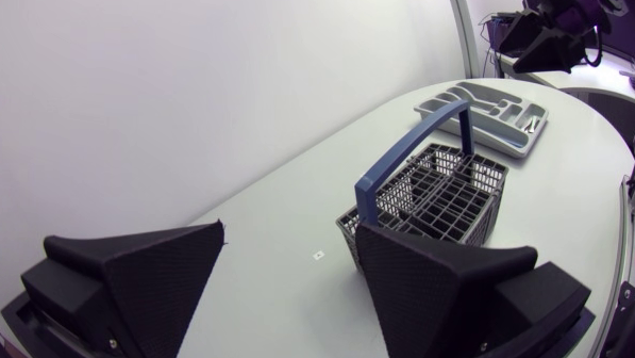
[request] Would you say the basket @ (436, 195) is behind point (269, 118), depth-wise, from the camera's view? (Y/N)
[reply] N
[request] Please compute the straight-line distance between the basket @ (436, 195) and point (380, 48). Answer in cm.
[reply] 76 centimeters
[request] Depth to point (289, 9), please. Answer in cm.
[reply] 60 centimeters
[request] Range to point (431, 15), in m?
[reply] 0.90 meters
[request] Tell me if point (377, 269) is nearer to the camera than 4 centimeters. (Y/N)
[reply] N
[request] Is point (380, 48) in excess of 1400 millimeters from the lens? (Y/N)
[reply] N
